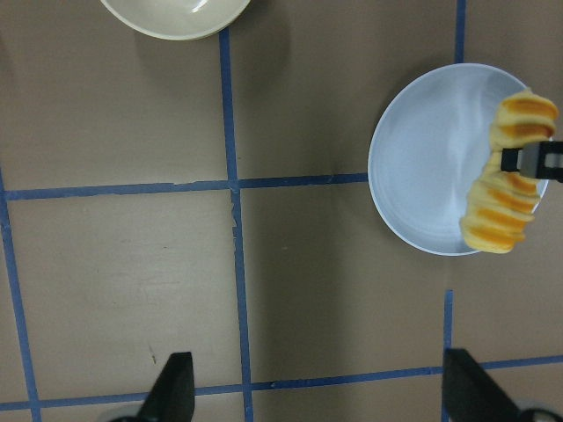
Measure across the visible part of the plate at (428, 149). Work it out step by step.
True span ~ 19.0 cm
Edge pixels: (410, 244), (463, 63)
Span in the image = sqrt((463 - 410)**2 + (244 - 63)**2) = 189 px
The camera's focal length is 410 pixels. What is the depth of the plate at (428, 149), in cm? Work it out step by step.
Distance = focal length * true span / span in the image = 410 * 19.0 / 189 = 41.2 cm
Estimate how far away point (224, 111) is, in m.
0.421
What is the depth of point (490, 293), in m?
0.481
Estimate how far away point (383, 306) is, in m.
0.474
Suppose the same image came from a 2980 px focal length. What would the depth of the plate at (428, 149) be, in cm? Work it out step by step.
Distance = focal length * true span / span in the image = 2980 * 19.0 / 189 = 299.6 cm
